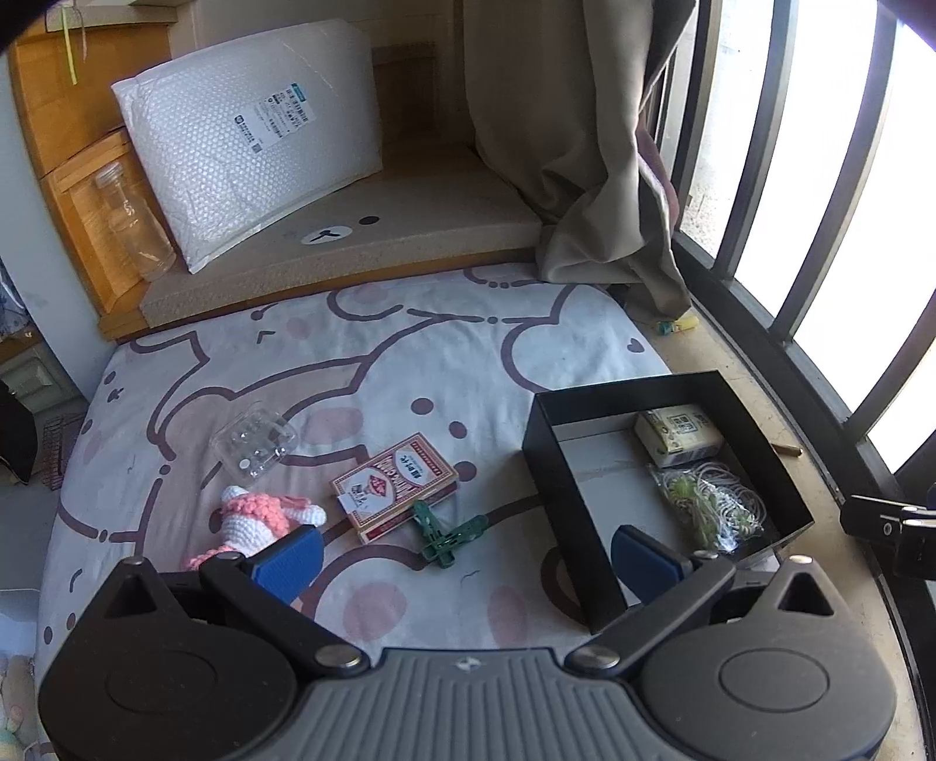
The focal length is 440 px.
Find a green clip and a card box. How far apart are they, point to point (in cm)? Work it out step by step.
Green clip: at (447, 536), depth ≈ 30.8 cm
Card box: at (395, 486), depth ≈ 33.2 cm
Offset across the image ≈ 5.3 cm
Depth offset = 33.2 - 30.8 = 2.4 cm
Distance = sqrt(offset across the image^2 + depth offset^2) = sqrt(5.3^2 + 2.4^2) = 5.8 cm
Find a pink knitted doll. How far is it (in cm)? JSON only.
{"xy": [257, 517], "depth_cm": 28.6}
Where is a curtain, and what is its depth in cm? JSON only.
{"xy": [561, 146], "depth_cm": 52.3}
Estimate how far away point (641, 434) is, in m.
0.386
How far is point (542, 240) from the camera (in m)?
0.548
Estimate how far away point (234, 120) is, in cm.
42.8
